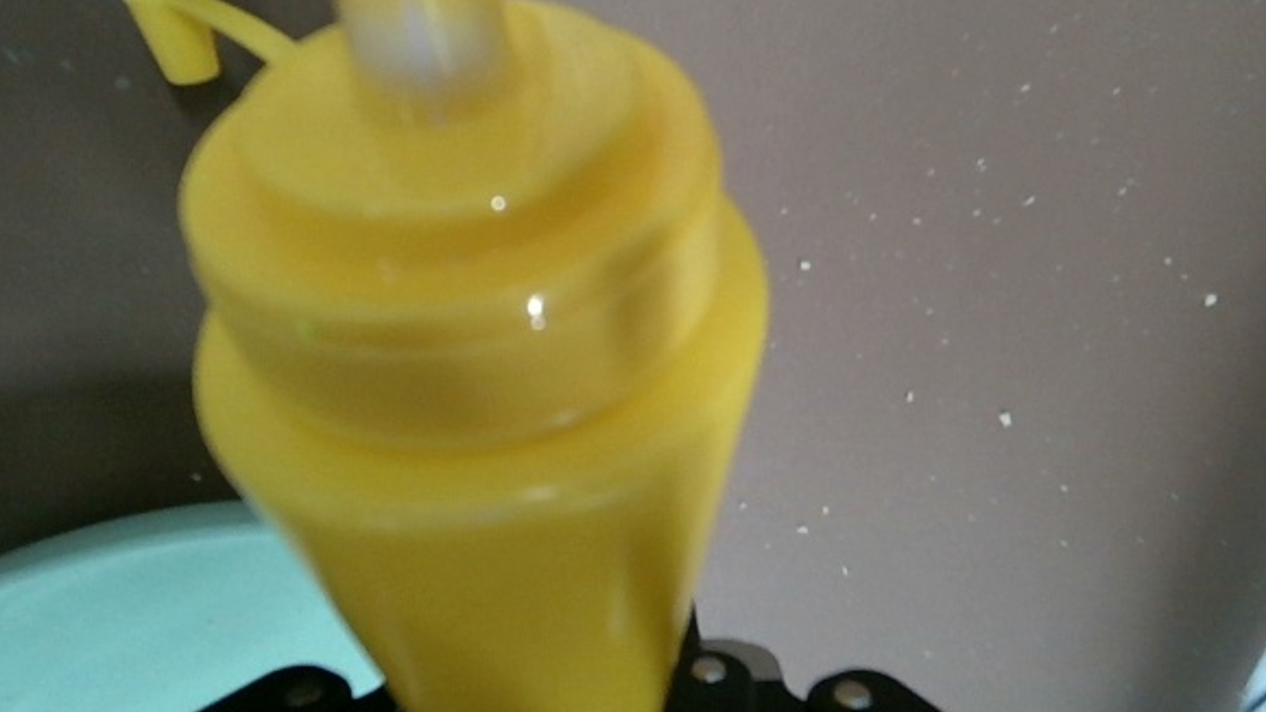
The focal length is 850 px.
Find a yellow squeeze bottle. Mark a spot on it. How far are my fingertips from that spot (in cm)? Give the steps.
Where the fingertips would meet: pixel (604, 605), depth ≈ 16.4 cm
Yellow squeeze bottle: pixel (476, 263), depth ≈ 13.1 cm
Ahead = object depth − fingertip depth = 13.1 − 16.4 = -3.3 cm
Right of the fingertips ≈ -1.7 cm
Down from the fingertips ≈ -6.5 cm
Total distance = √(ahead² + right² + down²) = √((-3.3)² + (-1.7)² + (-6.5)²) = 7.5 cm
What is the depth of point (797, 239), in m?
0.215
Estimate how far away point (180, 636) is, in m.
0.198
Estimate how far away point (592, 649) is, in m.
0.118
